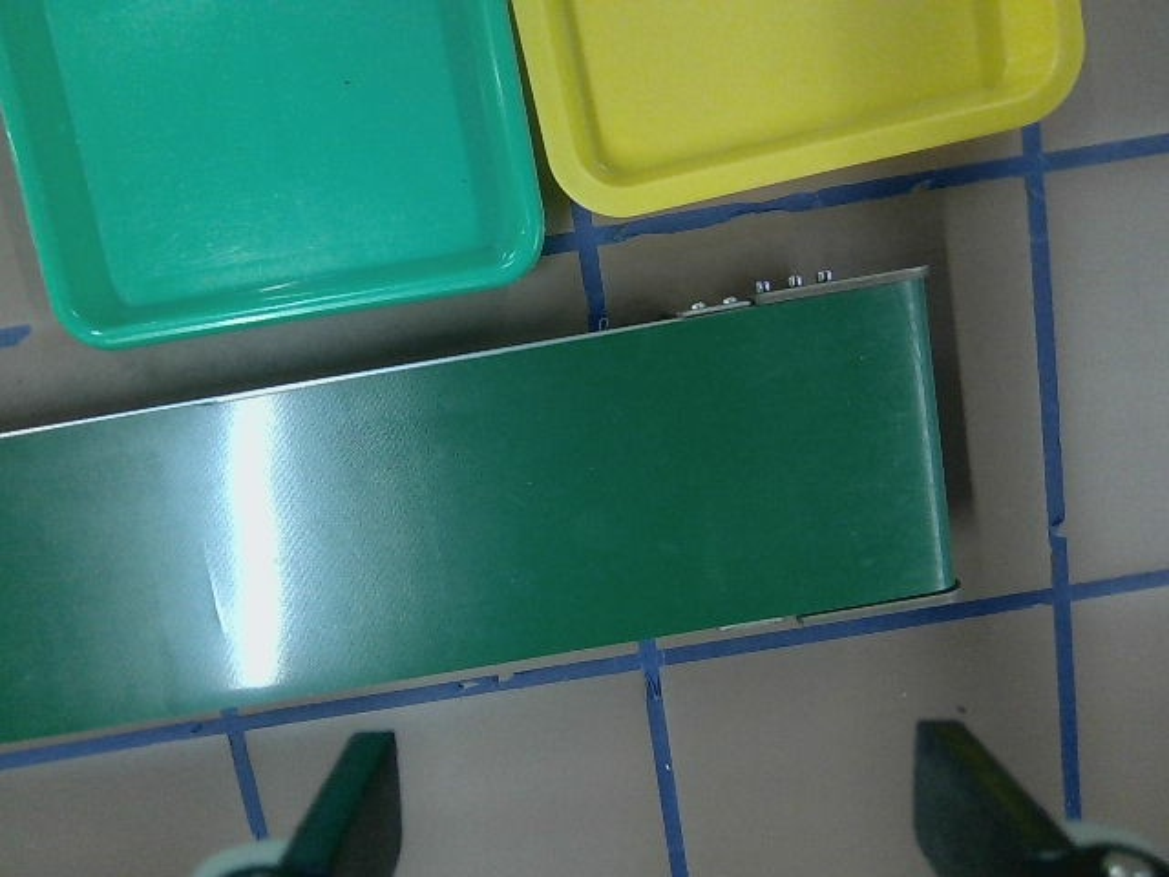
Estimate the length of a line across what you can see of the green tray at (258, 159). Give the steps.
Physical size ≈ 25.0 cm
Edges: (20, 181), (522, 101)
Size in the image = √((522 − 20)² + (181 − 101)²) = 508 px
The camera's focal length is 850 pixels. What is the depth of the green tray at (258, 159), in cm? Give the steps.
Distance = focal length × physical size / size in the image = 850 × 25.0 / 508 = 41.8 cm
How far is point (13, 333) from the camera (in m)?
0.45
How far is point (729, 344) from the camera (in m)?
0.39
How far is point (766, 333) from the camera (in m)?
0.38
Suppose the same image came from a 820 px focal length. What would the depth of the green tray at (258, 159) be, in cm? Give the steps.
Distance = focal length × physical size / size in the image = 820 × 25.0 / 508 = 40.4 cm
